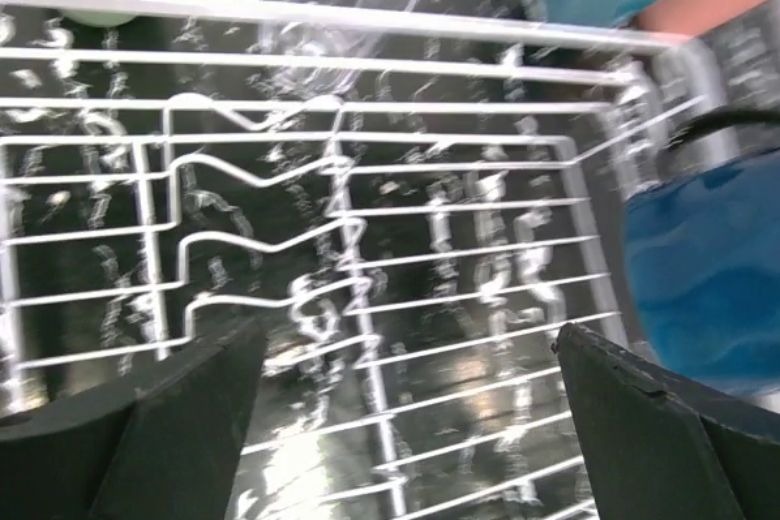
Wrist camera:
Which side edge of the frame is the glossy dark blue tumbler seen at column 728, row 244 farthest from: right or left? -> left
If the camera pans right, will the dish rack seen at column 645, row 81 drift toward the middle of the frame? -> yes
